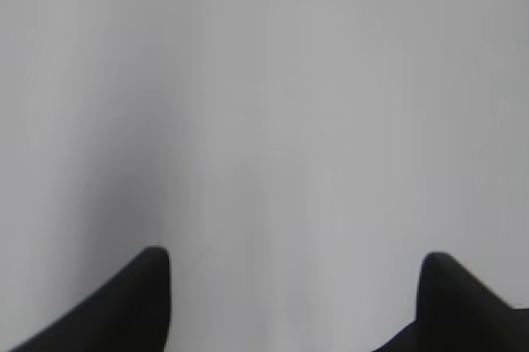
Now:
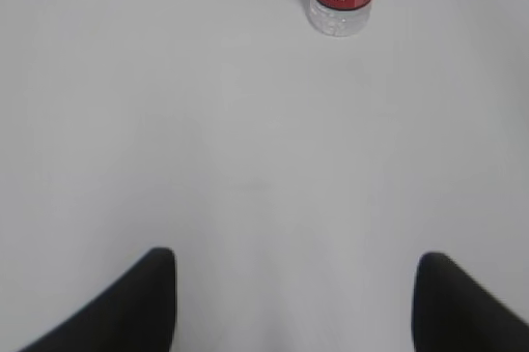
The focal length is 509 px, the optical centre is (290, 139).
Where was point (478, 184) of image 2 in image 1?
[470, 140]
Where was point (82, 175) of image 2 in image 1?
[69, 80]
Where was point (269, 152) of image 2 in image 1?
[265, 79]
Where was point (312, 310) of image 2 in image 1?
[290, 249]
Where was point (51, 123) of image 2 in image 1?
[34, 13]
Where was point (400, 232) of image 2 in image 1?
[385, 182]
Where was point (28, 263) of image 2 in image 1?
[15, 171]
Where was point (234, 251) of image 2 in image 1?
[221, 182]
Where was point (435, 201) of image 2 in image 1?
[424, 153]
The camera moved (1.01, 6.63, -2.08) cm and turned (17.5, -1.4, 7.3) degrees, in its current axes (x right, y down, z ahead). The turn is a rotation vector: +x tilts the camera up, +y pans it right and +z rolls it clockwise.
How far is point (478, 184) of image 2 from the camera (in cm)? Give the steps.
In image 1: (470, 140)
Lens distortion: small
Without the rotation = (470, 140) rotated by (-17.5, 1.4, -7.3) degrees = (501, 275)
Disparity in y = 275 - 184 = 91 px
Pixels from centre = 275 - 139 = 136 px
Depth = (focal length * move down - pixels from centre * move ahead) / disparity = (509 * 6.63 - 136 * (-2.08)) / 91 = (3374.67 - (-282.88)) / 91 = 3657.55 / 91 = 40.2 cm
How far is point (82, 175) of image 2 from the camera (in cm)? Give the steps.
In image 1: (69, 80)
Lens distortion: small
Without the rotation = (69, 80) rotated by (-17.5, 1.4, -7.3) degrees = (84, 265)
Disparity in y = 265 - 175 = 90 px
Pixels from centre = 265 - 139 = 126 px
Depth = (focal length * move down - pixels from centre * move ahead) / disparity = (509 * 6.63 - 126 * (-2.08)) / 90 = (3374.67 - (-262.08)) / 90 = 3636.75 / 90 = 40.4 cm
